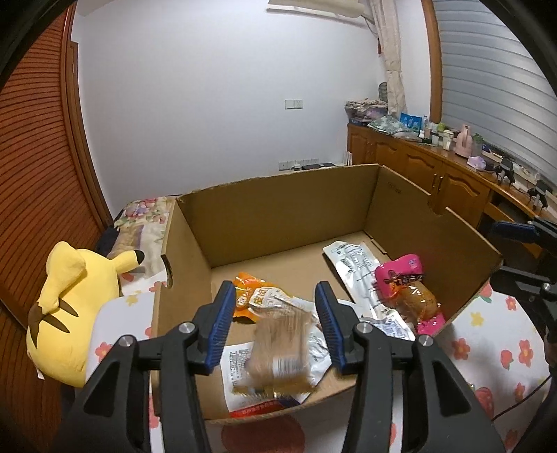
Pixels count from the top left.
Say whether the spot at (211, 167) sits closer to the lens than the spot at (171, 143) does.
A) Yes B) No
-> B) No
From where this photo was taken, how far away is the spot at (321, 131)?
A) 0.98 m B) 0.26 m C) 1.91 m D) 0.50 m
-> C) 1.91 m
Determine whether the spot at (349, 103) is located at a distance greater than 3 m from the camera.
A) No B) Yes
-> A) No
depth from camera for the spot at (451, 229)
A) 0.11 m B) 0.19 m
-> B) 0.19 m
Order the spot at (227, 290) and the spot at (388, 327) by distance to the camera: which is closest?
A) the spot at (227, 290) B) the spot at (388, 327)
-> A) the spot at (227, 290)
